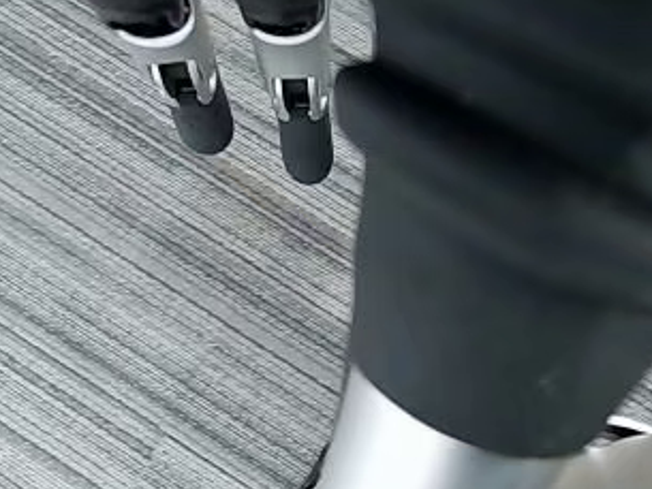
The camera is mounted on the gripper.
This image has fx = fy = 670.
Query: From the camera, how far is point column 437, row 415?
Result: 0.081 meters.
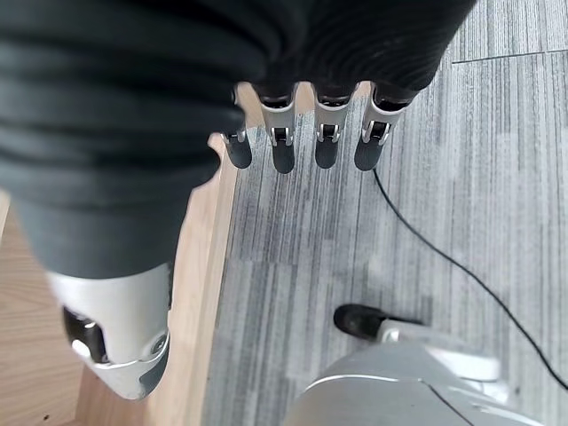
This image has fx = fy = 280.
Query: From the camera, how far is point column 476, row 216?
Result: 0.556 meters.
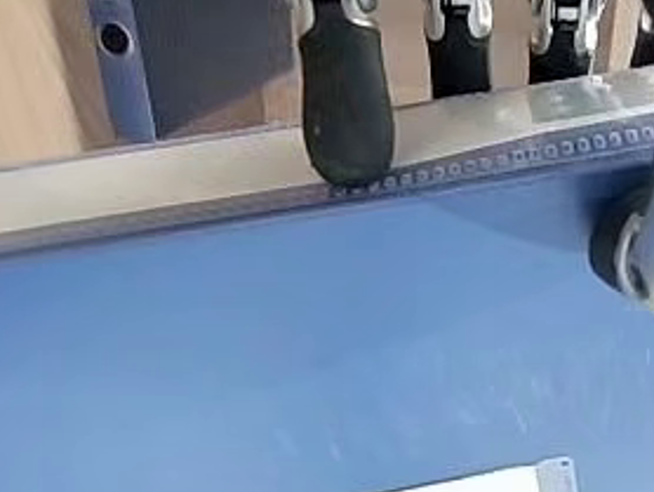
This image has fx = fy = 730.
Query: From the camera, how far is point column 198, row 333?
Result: 0.130 meters.
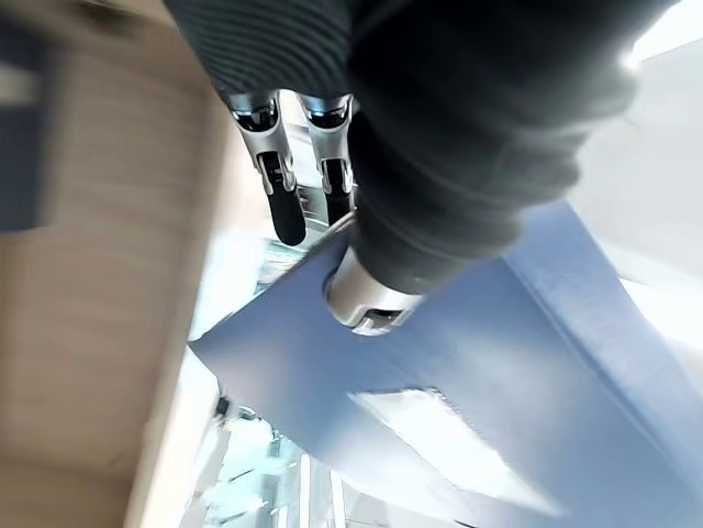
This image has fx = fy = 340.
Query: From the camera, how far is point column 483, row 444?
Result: 0.159 meters.
